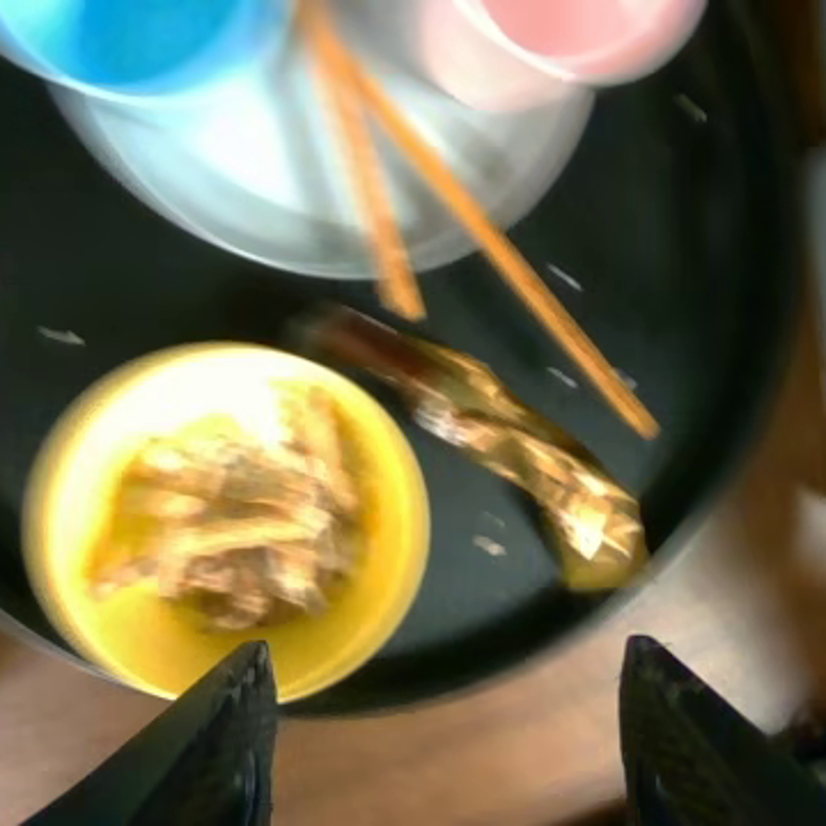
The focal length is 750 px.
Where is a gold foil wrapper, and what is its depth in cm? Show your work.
Position in the image: (464, 404)
Edge pixels: (353, 312), (636, 573)
Size in pixels = sqrt((636 - 353)^2 + (573 - 312)^2) = 385 px
Physical size: about 15.5 cm
Depth = focal length * physical size / size in pixels = 750 * 15.5 / 385 = 30.2 cm
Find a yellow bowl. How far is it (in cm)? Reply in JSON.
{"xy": [189, 382], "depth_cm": 25.4}
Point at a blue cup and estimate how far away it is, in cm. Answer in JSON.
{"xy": [143, 53], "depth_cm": 18.8}
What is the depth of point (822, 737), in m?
0.361
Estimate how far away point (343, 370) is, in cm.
28.6
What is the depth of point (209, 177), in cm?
26.6
